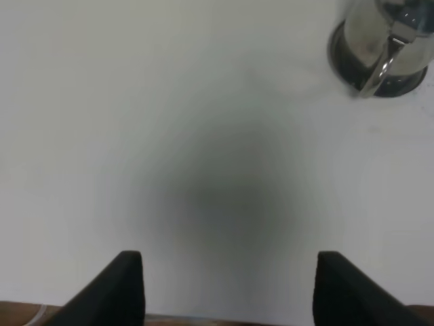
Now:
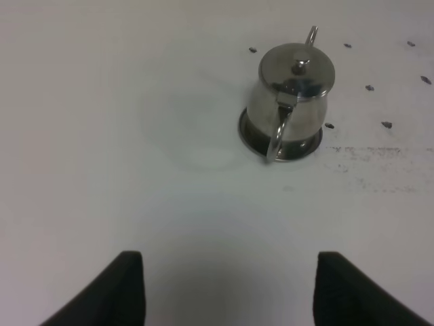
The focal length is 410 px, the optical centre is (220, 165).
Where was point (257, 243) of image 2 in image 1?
[328, 187]
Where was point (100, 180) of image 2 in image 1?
[169, 92]
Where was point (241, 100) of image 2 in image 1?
[337, 10]
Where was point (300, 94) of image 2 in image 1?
[420, 27]
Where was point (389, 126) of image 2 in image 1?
out of view
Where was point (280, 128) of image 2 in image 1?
[386, 63]
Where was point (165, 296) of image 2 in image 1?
[226, 227]
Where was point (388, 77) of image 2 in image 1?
out of view
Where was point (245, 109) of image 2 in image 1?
[342, 25]
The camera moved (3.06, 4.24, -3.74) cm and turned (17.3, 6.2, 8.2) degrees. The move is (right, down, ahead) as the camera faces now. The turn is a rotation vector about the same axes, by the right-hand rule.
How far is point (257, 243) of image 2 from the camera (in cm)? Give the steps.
In image 1: (328, 187)
Lens distortion: small
Without the rotation = (328, 187) rotated by (-17.3, -6.2, -8.2) degrees = (298, 301)
Shift in y = 301 - 243 = 58 px
Pixels from centre = 301 - 165 = 136 px
Depth = (focal length · move down - pixels from centre · move ahead) / shift = (410 · 4.24 - 136 · (-3.74)) / 58 = (1738.4 - (-508.64)) / 58 = 2247.04 / 58 = 38.7 cm
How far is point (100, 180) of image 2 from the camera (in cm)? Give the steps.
In image 1: (169, 92)
Lens distortion: small
Without the rotation = (169, 92) rotated by (-17.3, -6.2, -8.2) degrees = (122, 228)
Shift in y = 228 - 180 = 48 px
Pixels from centre = 228 - 165 = 63 px
Depth = (focal length · move down - pixels from centre · move ahead) / shift = (410 · 4.24 - 63 · (-3.74)) / 48 = (1738.4 - (-235.62)) / 48 = 1974.02 / 48 = 41.1 cm
